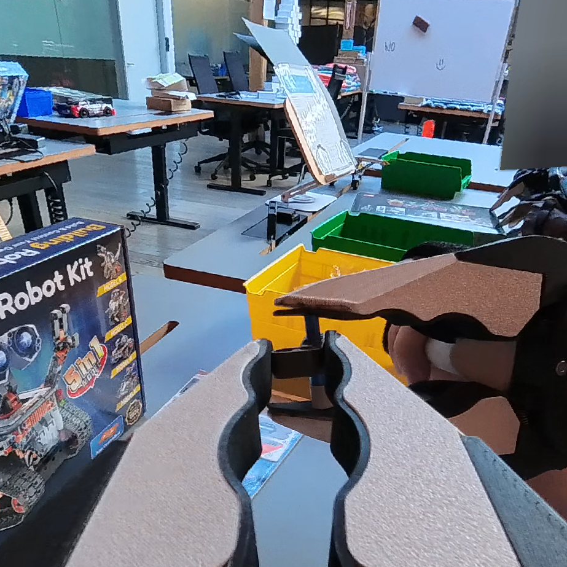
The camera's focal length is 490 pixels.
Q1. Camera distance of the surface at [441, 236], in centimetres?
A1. Its depth is about 105.9 centimetres.

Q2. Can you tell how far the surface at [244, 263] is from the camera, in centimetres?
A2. The camera is 110.0 centimetres from the surface at [244, 263].

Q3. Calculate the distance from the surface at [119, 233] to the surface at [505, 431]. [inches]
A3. Around 15.8 inches.

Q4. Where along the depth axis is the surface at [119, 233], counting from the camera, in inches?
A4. Close to 19.3 inches.

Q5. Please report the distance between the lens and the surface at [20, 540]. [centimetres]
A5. Depth: 7.0 centimetres.

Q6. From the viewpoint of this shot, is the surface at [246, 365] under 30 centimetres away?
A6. Yes.

